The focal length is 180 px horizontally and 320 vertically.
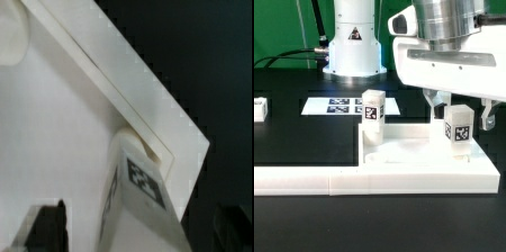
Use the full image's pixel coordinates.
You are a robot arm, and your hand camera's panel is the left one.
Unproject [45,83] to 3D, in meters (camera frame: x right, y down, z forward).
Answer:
(-0.070, -0.019, 0.151)

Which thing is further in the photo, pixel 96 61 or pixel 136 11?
pixel 136 11

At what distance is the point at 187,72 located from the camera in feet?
0.531

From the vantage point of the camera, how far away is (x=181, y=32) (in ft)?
0.521

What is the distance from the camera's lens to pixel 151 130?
0.448 ft

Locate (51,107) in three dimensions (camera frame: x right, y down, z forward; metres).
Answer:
(-0.066, -0.008, 0.153)

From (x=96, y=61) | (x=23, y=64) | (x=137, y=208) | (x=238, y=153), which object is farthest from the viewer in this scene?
(x=238, y=153)

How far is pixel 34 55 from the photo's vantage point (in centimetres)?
14.9

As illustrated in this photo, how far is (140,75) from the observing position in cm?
13.2

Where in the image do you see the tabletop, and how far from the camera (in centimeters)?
[56, 135], 15.5 centimeters

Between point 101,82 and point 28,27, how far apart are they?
2.70 inches

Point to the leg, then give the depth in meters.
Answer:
(141, 180), 0.089 meters

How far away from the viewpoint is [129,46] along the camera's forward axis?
129 mm

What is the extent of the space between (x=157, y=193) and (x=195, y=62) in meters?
0.100

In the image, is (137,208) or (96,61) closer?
(137,208)

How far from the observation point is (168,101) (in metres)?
0.135

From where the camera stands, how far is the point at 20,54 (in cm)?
14.3

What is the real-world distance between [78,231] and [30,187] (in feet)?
0.154

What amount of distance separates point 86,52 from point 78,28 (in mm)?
11
